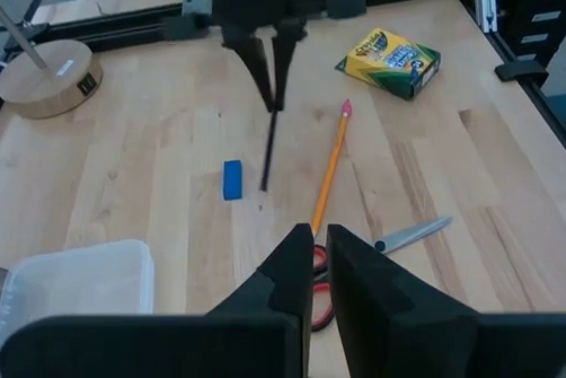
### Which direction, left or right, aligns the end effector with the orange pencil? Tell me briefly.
Hmm, right.

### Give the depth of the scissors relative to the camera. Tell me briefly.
Roughly 35.6 centimetres from the viewpoint.

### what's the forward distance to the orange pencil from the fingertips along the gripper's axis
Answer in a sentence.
I'd say 37.5 centimetres.

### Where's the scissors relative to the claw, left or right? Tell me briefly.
Going by the photo, right.

